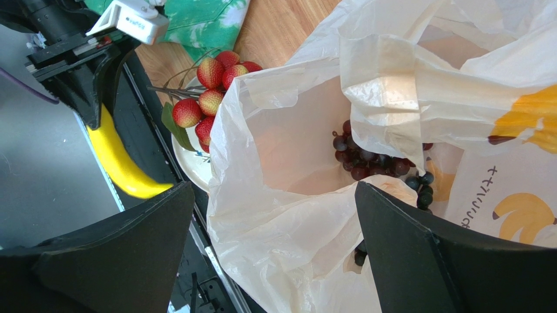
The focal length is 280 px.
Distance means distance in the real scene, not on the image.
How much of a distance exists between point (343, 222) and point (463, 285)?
11.5 centimetres

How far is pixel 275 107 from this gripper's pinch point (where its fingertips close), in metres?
0.054

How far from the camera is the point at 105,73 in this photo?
13.46 inches

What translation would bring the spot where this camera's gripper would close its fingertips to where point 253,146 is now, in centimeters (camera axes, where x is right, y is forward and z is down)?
(-1.2, 2.2, -2.3)

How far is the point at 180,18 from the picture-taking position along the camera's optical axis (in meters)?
0.424

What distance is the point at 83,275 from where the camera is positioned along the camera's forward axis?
2.57 inches

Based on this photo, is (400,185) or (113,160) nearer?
(400,185)

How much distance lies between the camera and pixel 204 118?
1.242 feet

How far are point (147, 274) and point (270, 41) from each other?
1.275 feet

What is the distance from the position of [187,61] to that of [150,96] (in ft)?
0.304

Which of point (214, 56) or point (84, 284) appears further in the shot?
point (214, 56)

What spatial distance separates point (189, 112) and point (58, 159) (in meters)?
0.351

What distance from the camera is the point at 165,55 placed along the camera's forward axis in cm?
46.4

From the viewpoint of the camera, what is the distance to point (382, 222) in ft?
0.367

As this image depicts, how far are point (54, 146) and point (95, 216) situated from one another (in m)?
0.158

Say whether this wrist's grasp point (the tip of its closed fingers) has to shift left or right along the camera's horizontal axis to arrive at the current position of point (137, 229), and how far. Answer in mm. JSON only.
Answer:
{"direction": "left", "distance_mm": 44}

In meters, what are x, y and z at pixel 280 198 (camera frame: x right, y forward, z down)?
(0.004, 0.187, 0.028)

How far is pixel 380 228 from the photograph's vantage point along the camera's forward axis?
113 millimetres

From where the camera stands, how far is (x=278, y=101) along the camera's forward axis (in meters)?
0.175

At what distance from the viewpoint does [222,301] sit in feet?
1.506

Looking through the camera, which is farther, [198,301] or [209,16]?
[198,301]

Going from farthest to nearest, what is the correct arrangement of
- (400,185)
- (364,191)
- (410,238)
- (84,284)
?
(400,185) → (364,191) → (410,238) → (84,284)

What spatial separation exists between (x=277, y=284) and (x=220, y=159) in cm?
8.9

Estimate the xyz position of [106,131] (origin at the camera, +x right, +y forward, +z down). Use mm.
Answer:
(-225, 372, -32)

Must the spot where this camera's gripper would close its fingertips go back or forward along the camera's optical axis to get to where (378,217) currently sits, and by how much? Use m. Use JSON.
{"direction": "back", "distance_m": 0.034}

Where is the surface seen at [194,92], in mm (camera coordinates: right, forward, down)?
(-113, 393, -88)

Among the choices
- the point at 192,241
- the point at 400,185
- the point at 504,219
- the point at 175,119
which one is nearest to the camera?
the point at 400,185
